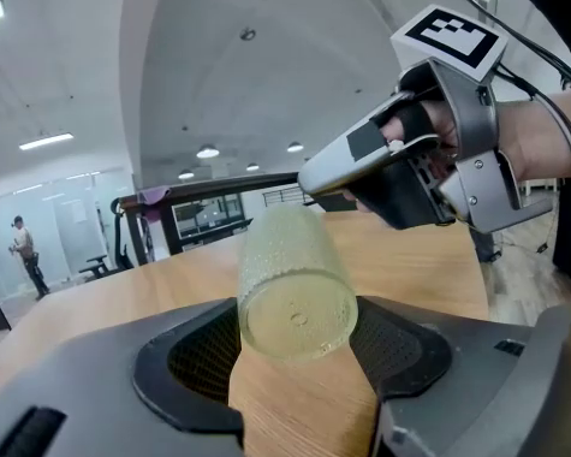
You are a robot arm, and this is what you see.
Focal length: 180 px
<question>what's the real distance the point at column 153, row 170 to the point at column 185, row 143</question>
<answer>Approx. 1.56 meters</answer>
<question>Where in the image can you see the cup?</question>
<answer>column 290, row 286</answer>
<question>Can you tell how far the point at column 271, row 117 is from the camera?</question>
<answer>Approx. 4.26 meters</answer>
